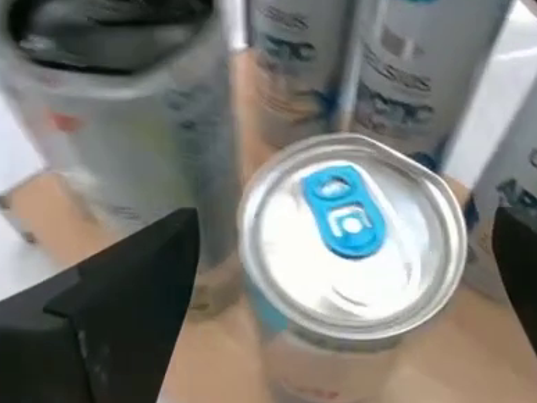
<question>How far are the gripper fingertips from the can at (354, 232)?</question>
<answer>0.8 centimetres</answer>
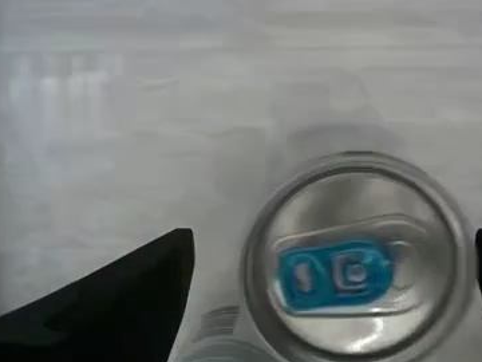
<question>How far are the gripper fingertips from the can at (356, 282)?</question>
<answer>1.2 centimetres</answer>
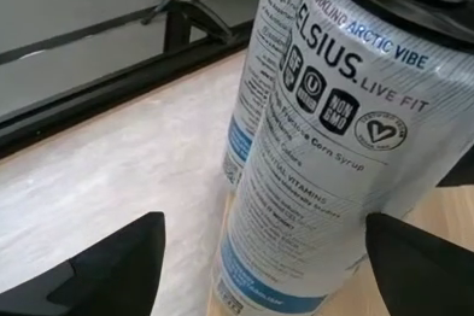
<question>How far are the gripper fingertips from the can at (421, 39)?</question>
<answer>6.1 centimetres</answer>
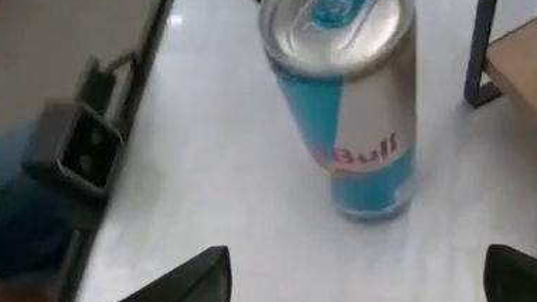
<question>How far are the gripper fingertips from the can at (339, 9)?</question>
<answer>9.0 centimetres</answer>
